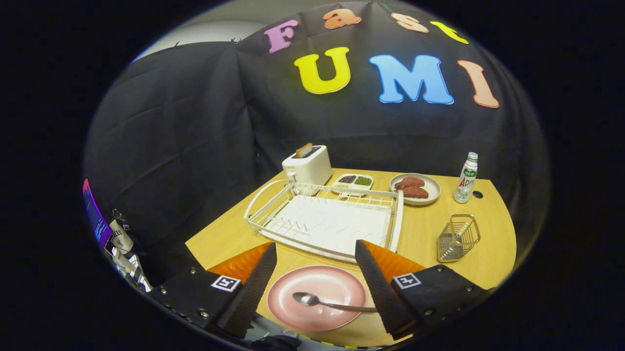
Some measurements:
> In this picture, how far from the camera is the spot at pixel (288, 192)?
63.9 cm
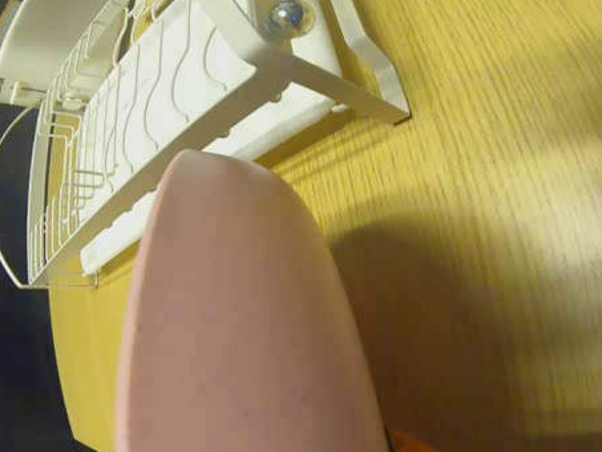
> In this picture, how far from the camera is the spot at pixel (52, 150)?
64.7 cm
